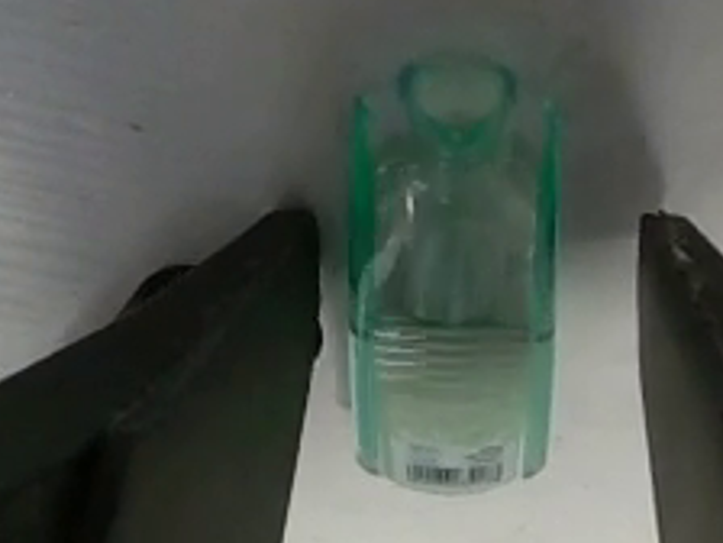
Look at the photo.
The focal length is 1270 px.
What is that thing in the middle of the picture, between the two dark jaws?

It's a clear, green-tinted plastic item with a ring-like loop at the top and a barcode label at the bottom.

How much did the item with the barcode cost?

The photo can't tell us that.

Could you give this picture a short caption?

Green-tinted plastic item between gripper jaws

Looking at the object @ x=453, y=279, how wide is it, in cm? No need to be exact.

2

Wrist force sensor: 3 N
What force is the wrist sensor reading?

3 N

